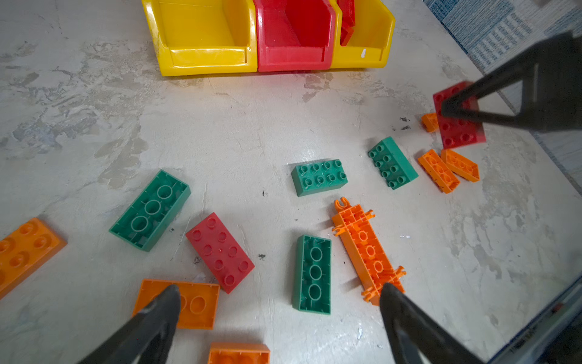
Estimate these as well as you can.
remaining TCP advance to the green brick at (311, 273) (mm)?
83 millimeters.
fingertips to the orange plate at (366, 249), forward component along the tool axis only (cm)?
10.3 centimeters.
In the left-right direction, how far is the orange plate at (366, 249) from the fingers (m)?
0.097 meters right.
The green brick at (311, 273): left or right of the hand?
Right.
